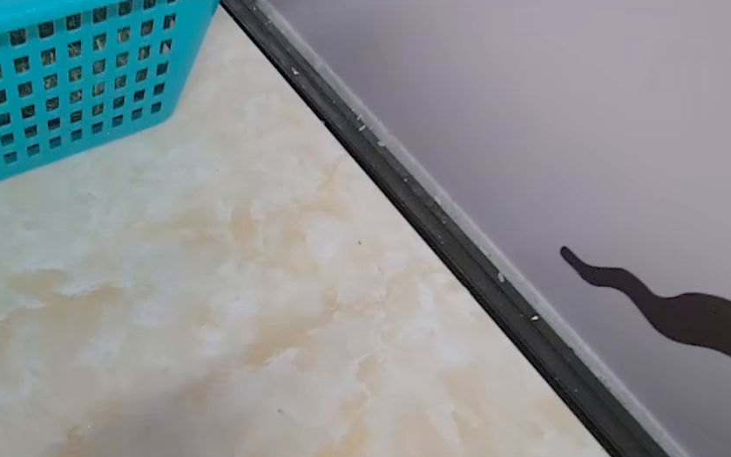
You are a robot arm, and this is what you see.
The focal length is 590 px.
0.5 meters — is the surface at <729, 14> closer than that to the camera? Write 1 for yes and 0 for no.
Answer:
1
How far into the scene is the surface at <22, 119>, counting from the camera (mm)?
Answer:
229 millimeters
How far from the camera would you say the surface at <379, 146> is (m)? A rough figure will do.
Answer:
0.42 meters
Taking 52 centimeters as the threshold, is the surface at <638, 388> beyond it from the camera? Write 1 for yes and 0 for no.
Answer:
0
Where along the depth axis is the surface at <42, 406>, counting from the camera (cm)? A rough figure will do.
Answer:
21 centimeters
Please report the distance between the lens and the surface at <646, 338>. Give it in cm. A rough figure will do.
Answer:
34 centimeters
